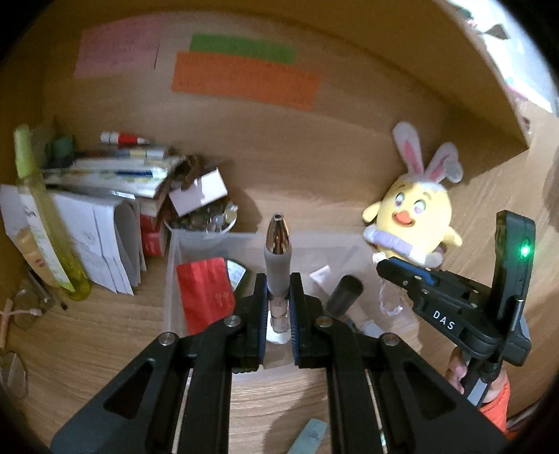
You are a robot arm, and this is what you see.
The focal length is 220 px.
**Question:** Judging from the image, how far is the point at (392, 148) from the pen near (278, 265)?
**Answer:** 15.3 inches.

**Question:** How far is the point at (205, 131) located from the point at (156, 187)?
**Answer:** 5.4 inches.

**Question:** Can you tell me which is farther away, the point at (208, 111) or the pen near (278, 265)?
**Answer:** The point at (208, 111).

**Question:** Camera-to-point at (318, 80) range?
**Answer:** 10.3 inches.

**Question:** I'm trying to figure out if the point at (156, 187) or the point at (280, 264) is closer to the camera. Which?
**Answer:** The point at (280, 264).

